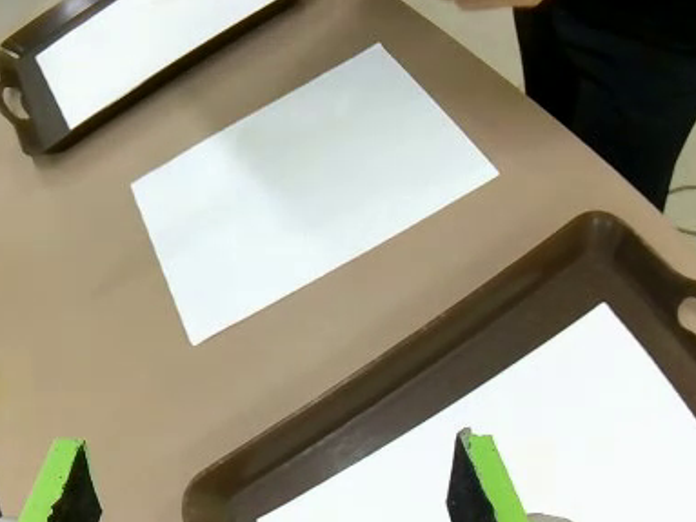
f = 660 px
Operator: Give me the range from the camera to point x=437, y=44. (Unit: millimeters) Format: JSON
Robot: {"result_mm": 644}
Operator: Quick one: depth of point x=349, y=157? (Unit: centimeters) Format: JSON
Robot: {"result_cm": 59.2}
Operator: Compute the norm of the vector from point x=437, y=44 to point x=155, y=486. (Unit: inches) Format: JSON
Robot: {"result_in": 19.4}
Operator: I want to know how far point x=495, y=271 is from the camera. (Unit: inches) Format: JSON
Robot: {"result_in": 19.8}
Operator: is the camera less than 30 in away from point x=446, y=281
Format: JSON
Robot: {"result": true}
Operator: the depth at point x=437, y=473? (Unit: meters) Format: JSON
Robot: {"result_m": 0.431}
